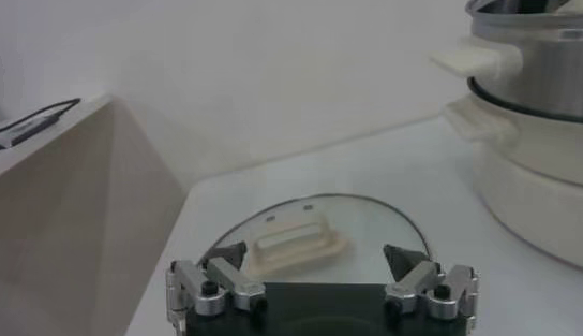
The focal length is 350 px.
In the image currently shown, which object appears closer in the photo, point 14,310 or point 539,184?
point 539,184

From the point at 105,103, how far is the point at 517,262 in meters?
0.623

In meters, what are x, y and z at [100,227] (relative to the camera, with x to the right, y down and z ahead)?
(-0.399, 0.123, 0.746)

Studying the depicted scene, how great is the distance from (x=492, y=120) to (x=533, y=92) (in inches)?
1.75

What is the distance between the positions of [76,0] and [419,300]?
0.648 m

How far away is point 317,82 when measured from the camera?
1.986 ft

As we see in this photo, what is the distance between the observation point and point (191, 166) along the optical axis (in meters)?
0.684

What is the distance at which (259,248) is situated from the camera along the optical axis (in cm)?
38.3

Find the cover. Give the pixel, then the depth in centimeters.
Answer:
(376, 228), 42.4 centimeters

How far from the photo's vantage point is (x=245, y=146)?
2.174 feet

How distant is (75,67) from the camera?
0.602 meters

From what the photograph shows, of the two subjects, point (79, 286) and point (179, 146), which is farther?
point (79, 286)

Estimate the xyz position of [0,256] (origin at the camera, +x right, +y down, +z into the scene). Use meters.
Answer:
(-0.627, 0.189, 0.776)

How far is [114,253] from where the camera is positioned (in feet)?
2.548

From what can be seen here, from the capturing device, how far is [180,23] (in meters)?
0.567

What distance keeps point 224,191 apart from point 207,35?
26.0 cm

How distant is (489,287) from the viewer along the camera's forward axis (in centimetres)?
31.5

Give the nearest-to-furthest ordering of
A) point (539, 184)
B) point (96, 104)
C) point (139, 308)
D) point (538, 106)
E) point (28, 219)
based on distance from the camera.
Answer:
point (538, 106)
point (539, 184)
point (139, 308)
point (96, 104)
point (28, 219)
